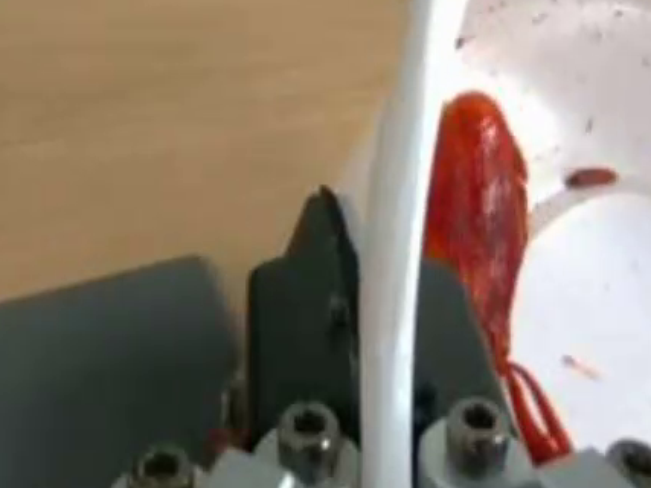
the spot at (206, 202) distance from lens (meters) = 0.626
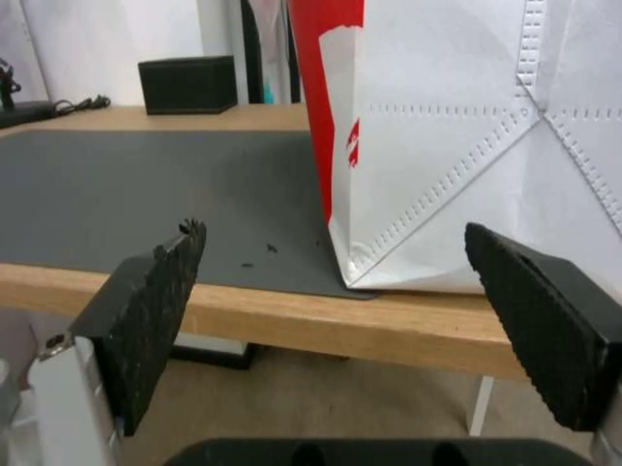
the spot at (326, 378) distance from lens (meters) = 1.187
